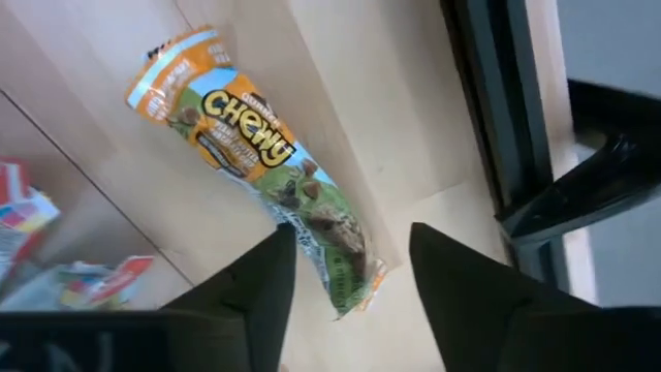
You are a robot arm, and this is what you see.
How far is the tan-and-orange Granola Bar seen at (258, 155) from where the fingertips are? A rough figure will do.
Approximately 2 in.
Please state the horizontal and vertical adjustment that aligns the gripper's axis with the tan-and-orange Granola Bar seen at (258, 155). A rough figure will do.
1 in to the left and 1 in up.
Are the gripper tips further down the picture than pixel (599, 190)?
Yes.
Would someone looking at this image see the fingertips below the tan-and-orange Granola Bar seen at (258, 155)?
Yes.
